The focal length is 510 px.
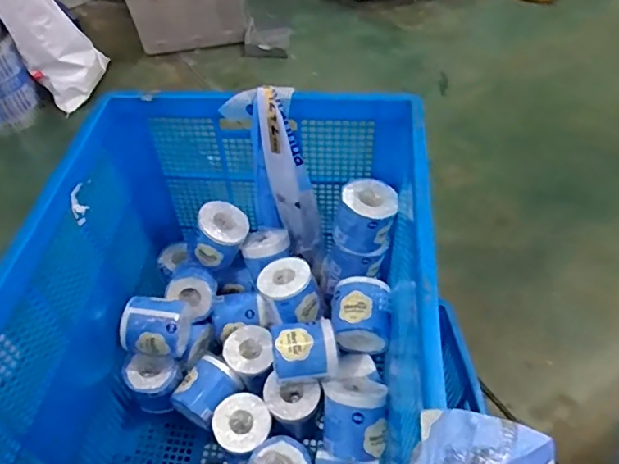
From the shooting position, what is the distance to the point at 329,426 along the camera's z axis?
88.1cm

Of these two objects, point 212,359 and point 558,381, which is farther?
point 558,381

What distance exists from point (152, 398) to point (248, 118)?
58.1cm

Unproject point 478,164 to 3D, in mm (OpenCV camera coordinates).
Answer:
(697, -281, 2186)

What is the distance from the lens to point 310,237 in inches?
43.12

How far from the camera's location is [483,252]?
198.3 centimetres

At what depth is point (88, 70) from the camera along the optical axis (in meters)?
2.631

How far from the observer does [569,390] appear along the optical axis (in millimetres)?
1636

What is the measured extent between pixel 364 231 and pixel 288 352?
25.5 centimetres

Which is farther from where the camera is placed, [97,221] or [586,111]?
[586,111]

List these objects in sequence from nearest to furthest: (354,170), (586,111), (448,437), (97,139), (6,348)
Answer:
(448,437), (6,348), (97,139), (354,170), (586,111)

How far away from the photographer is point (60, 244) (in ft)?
2.514

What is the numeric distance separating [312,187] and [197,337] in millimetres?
385

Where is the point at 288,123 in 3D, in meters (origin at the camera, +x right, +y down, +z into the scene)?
(-0.038, -0.192, 0.909)

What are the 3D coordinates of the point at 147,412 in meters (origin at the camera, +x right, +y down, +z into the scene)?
(-0.321, 0.359, 1.002)

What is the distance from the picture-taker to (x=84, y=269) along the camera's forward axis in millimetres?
838

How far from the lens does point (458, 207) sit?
2121mm

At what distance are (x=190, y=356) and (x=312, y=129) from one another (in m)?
0.512

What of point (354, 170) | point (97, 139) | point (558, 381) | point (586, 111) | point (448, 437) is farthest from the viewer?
point (586, 111)

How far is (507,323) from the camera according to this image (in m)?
1.857

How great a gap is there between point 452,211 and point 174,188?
1370mm

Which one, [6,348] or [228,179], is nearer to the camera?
[6,348]

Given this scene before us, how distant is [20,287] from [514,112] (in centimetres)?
239.6
